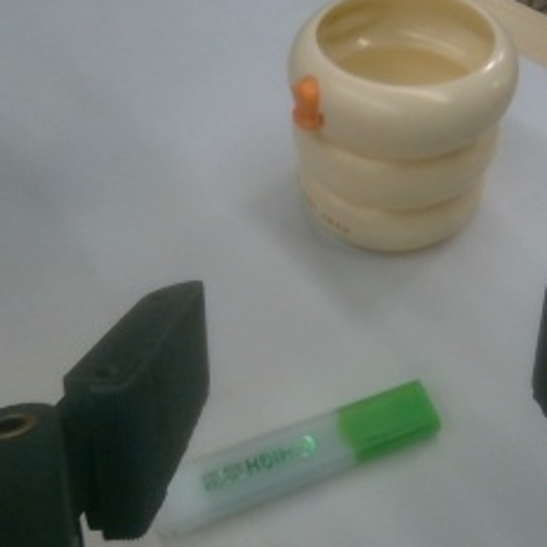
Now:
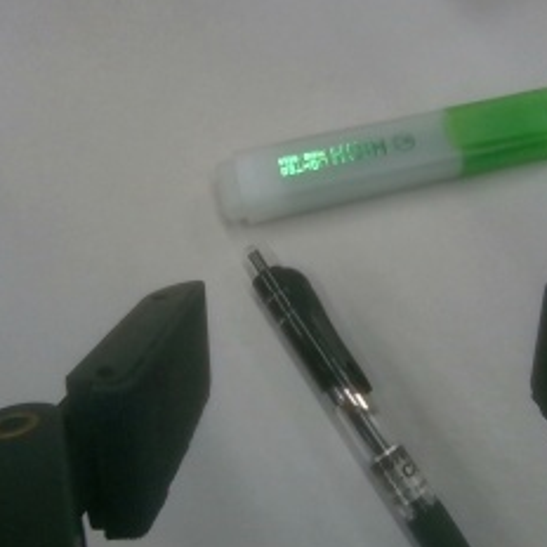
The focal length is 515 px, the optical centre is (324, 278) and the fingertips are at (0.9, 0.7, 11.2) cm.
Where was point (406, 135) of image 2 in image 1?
[308, 440]
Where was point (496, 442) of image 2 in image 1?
out of view
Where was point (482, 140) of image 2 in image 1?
[370, 435]
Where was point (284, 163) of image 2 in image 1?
[208, 479]
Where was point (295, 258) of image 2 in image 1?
out of view
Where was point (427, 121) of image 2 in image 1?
[325, 424]
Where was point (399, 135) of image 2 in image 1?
[303, 440]
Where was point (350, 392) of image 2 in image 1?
out of view
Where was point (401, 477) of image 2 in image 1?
out of view
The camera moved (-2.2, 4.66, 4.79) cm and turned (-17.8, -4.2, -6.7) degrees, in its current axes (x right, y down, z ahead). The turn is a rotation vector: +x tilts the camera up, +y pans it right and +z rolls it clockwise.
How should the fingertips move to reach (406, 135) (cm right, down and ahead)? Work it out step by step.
Same point in image 1: (308, 440)
Lens distortion: small
With the camera's turn undone = (308, 440) rotated by (17.8, 4.2, 6.7) degrees = (337, 275)
Disparity in y = 275 - 135 = 140 px
Pixels from centre = 275 - 278 = -3 px
Depth = (focal length * move down - pixels from centre * move ahead) / disparity = (515 * 4.66 - (-3) * 4.79) / 140 = (2399.9 - (-14.37)) / 140 = 2414.27 / 140 = 17.2 cm
Right of the camera = (x - centre x) * depth / focal length = (406 - 324) * 17.2 / 515 = 2.7 cm
Down from the camera = (y - centre y) * depth / focal length = (135 - 278) * 17.2 / 515 = -4.8 cm
From the fingertips = (right, down, depth) - fingertips = (2.7, -4.8, 17.2) - (0.9, 0.7, 11.2) = (1.8, -5.5, 6.0) cm
Between the fingers? no
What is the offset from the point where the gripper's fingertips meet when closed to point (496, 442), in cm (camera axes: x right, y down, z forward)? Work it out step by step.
Same point in image 1: out of view, so can't triangulate
Depth by eye ≈ 15.6 cm
Right of the camera = (x - centre x) * depth / focal length = (496 - 324) * 15.6 / 515 = 5.2 cm
Down from the camera = (y - centre y) * depth / focal length = (442 - 278) * 15.6 / 515 = 5.0 cm
From the fingertips = (right, down, depth) - fingertips = (5.2, 5.0, 15.6) - (0.9, 0.7, 11.2) = (4.3, 4.3, 4.4) cm
Between the fingers? no
